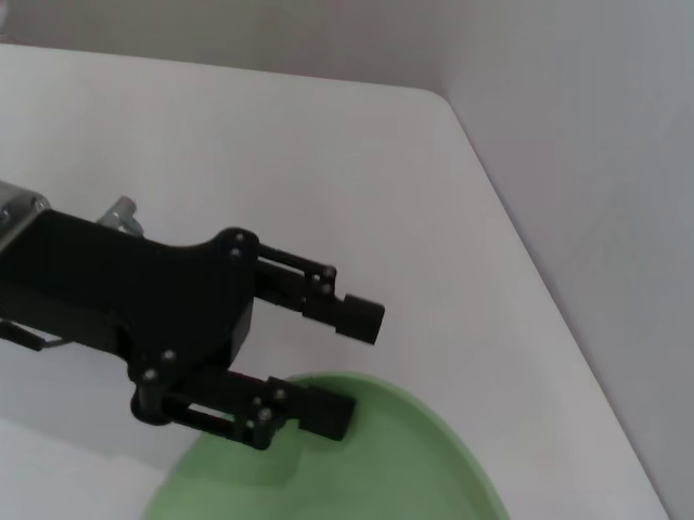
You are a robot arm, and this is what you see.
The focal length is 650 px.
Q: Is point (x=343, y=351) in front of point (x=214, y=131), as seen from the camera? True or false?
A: true
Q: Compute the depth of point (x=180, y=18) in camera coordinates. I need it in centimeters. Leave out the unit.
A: 80.0
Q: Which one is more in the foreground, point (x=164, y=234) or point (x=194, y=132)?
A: point (x=164, y=234)
